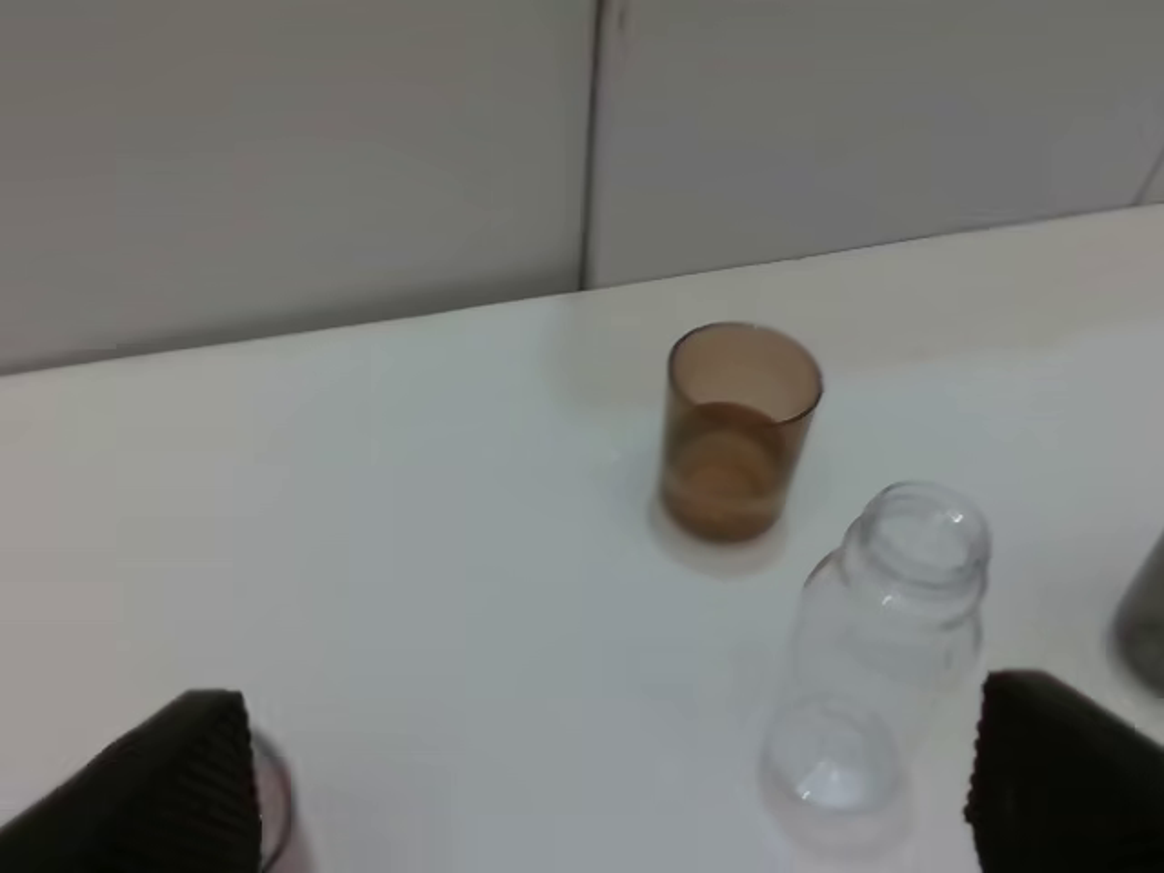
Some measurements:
closest between the orange cup located at 741,435 and the bottle located at 883,664: The bottle
